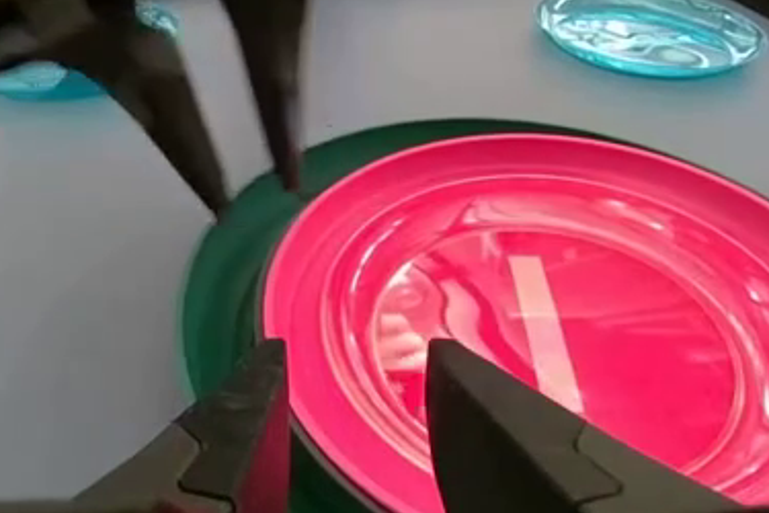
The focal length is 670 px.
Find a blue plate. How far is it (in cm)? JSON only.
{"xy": [642, 31], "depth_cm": 48.2}
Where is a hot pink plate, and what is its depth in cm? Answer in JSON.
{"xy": [571, 253], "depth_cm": 25.9}
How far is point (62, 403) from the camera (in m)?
0.24
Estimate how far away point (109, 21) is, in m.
0.19
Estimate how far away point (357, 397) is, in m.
0.20
